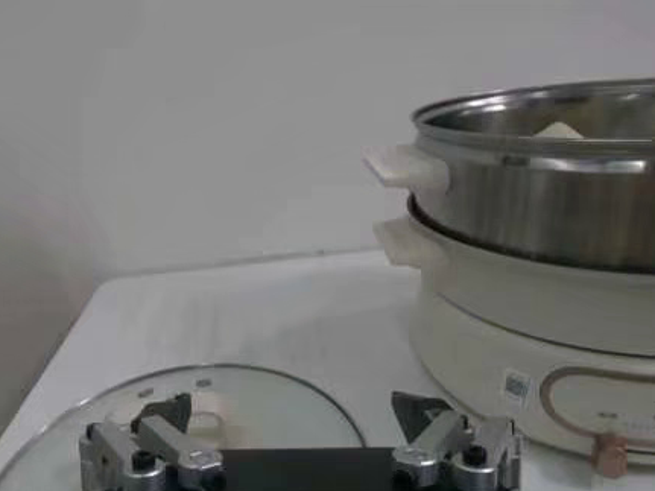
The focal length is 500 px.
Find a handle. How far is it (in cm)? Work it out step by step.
Position in the image: (406, 169)
Opposite edges: (366, 165), (447, 168)
Apparent size = √((447 − 366)² + (168 − 165)²) = 81 px
Actual size ≈ 6.1 cm
Distance = focal length × actual size / apparent size = 500 × 6.1 / 81 = 37.7 cm
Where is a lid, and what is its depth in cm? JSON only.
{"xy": [260, 408], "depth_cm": 42.5}
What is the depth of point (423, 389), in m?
0.43
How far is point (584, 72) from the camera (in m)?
0.63
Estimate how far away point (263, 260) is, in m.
0.74
